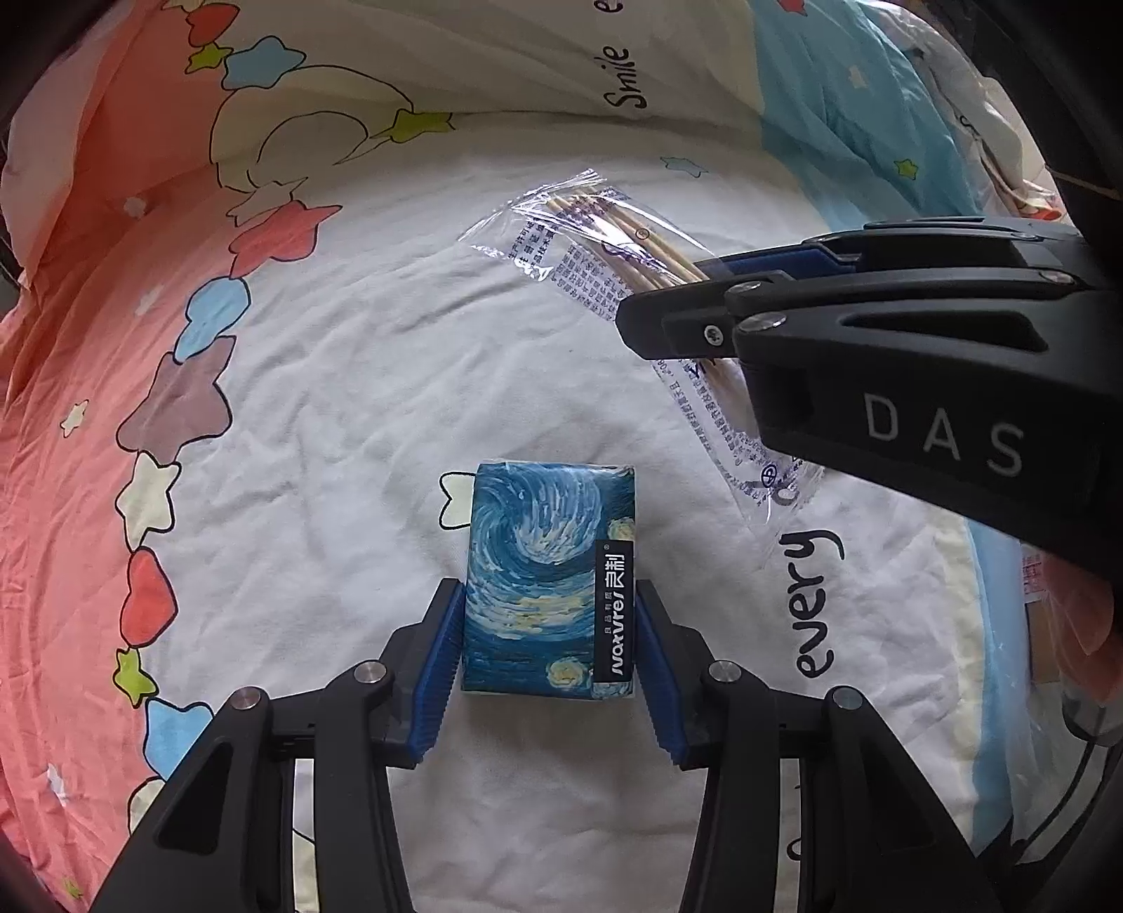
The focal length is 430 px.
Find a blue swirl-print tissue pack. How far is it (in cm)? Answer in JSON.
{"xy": [547, 609], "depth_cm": 10.6}
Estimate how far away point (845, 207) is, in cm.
24.8
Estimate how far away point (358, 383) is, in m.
0.169
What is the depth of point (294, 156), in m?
0.236
